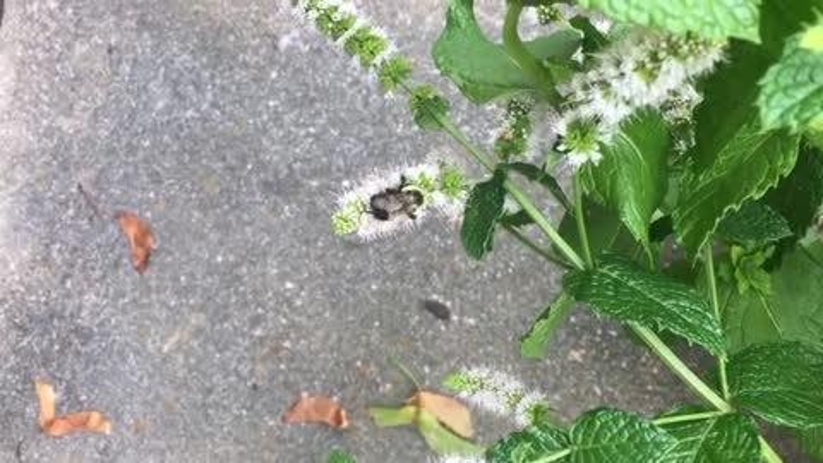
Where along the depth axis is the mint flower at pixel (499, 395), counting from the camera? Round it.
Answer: About 51 cm.
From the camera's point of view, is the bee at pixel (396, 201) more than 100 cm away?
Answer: No.
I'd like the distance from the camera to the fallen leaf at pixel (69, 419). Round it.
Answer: About 67 cm.
